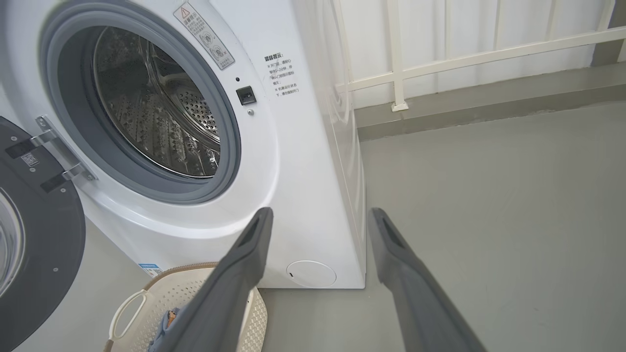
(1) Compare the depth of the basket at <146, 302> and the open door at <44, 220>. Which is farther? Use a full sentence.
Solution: Of the basket at <146, 302> and the open door at <44, 220>, the more remote from the camera is the basket.
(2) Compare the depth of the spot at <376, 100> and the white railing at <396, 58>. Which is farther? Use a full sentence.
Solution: Of the spot at <376, 100> and the white railing at <396, 58>, the more remote from the camera is the spot at <376, 100>.
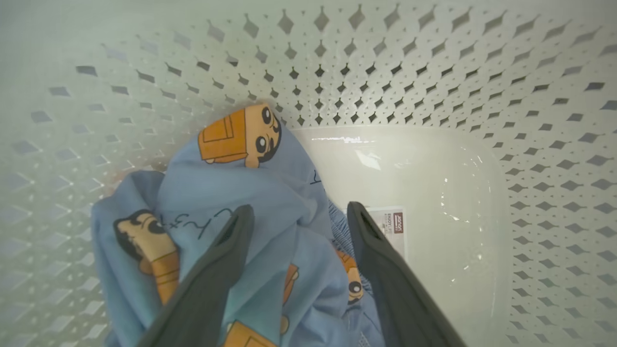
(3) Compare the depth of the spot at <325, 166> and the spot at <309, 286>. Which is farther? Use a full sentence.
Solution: Of the spot at <325, 166> and the spot at <309, 286>, the more remote from the camera is the spot at <325, 166>.
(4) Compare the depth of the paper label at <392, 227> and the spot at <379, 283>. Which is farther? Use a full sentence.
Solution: Of the paper label at <392, 227> and the spot at <379, 283>, the more remote from the camera is the paper label at <392, 227>.
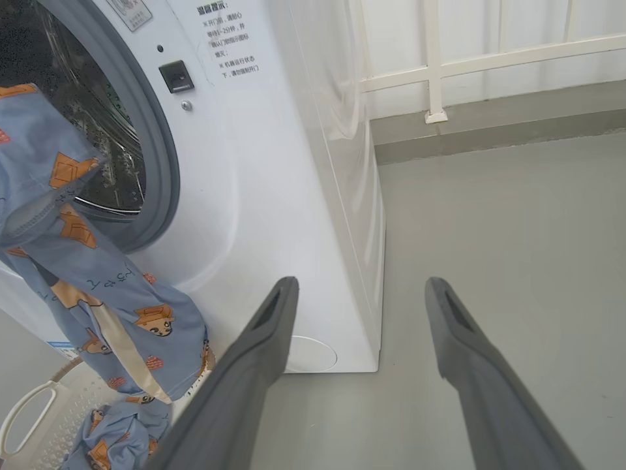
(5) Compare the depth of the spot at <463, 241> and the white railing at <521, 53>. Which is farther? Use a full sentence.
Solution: Of the spot at <463, 241> and the white railing at <521, 53>, the more remote from the camera is the white railing at <521, 53>.
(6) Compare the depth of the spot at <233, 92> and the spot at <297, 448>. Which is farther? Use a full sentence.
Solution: Of the spot at <233, 92> and the spot at <297, 448>, the more remote from the camera is the spot at <297, 448>.
